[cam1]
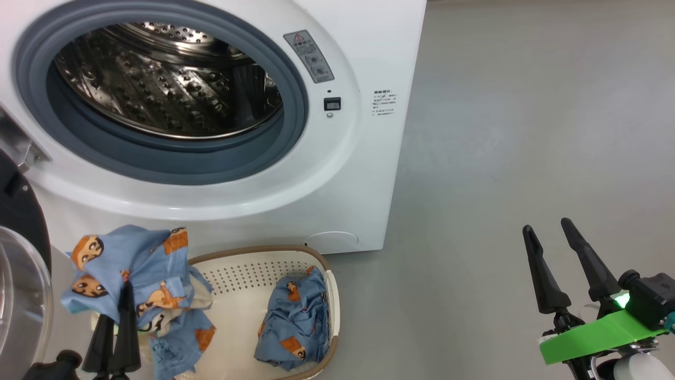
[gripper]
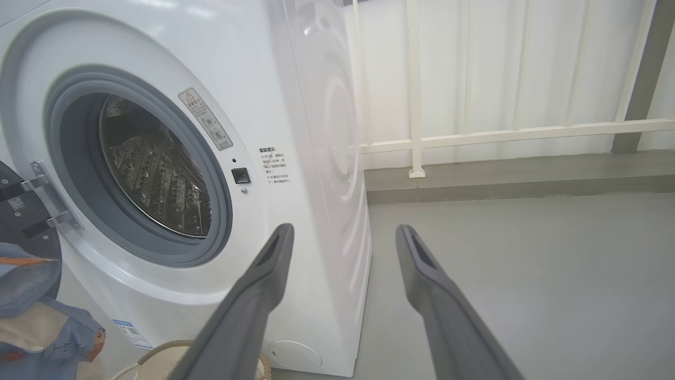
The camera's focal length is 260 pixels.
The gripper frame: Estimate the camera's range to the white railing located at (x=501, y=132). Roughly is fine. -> ~1002 mm
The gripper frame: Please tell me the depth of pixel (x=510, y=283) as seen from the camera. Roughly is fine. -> ~645 mm
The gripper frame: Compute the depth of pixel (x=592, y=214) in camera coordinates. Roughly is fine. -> ~806 mm
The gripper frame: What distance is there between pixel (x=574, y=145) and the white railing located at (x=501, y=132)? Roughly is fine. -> ~338 mm
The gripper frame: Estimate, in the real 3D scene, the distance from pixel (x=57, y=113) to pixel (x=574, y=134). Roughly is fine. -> ~1450 mm
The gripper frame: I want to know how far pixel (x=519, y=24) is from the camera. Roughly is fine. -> ~846 mm
